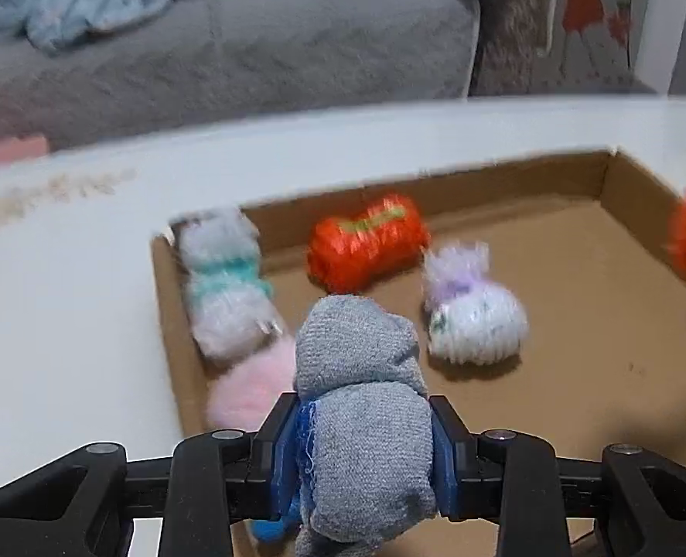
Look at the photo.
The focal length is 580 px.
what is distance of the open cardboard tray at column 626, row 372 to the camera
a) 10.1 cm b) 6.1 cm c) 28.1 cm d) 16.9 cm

c

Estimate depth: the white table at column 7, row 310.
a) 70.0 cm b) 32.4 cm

b

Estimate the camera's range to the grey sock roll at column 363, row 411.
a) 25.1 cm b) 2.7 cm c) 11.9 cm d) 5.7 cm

c

